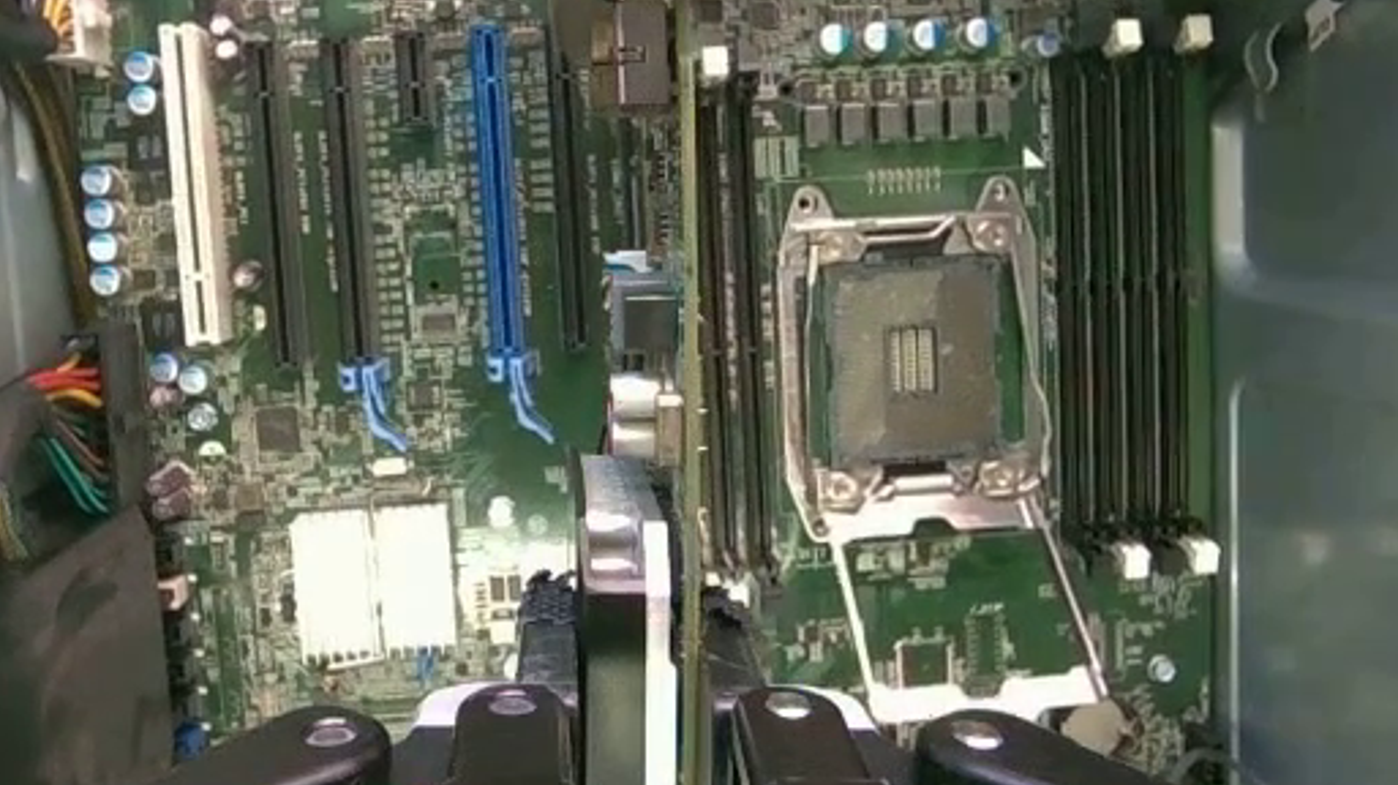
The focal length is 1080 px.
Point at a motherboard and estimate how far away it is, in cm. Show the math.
Position in the image: (382, 219)
Endpoints: (106, 300), (1206, 263)
Size in the image = √((1206 - 106)² + (300 - 263)²) = 1101 px
Real size ≈ 31.6 cm
Depth = focal length × real size / size in the image = 1080 × 31.6 / 1101 = 31.0 cm
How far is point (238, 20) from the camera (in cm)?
29.5
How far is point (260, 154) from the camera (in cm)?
29.8
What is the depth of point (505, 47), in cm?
29.9
